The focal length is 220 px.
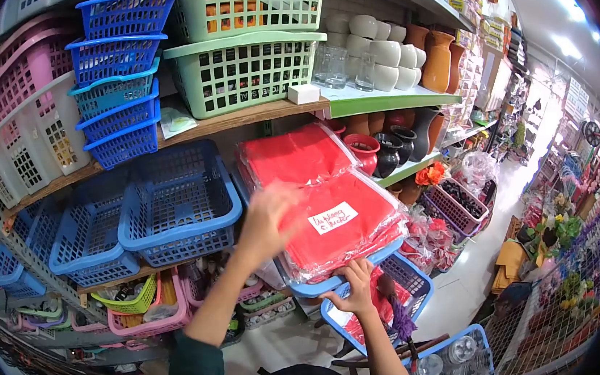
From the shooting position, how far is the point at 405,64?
0.593 meters

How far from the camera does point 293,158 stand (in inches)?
21.58

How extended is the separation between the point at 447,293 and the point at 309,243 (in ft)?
5.488

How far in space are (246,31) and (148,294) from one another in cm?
71.9

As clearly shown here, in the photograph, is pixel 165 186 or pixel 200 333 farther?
pixel 165 186

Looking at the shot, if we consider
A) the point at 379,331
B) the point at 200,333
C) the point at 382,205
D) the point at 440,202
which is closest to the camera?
the point at 200,333

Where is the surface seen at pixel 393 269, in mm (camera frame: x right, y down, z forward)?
(415, 359, 863)

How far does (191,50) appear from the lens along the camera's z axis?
0.238 meters

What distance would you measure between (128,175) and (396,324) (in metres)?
1.043

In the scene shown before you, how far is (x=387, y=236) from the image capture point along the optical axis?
42.3 cm

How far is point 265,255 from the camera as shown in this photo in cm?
33.7

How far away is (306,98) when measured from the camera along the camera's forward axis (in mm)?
403

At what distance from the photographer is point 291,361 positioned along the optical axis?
3.608 feet

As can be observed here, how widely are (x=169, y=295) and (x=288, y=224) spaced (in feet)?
2.005

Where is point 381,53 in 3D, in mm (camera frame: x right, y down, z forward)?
(246, -394, 538)

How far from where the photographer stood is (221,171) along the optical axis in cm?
58.9

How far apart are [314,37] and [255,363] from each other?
163.6 centimetres

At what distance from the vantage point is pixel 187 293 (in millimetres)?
697

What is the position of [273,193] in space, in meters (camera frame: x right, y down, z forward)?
(-0.045, 0.010, 0.378)

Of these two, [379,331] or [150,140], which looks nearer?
[150,140]

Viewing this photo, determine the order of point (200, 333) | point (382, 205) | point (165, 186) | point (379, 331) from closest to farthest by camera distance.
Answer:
1. point (200, 333)
2. point (379, 331)
3. point (382, 205)
4. point (165, 186)

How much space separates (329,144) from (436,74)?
1.967 feet

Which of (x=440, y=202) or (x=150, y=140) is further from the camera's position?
(x=440, y=202)
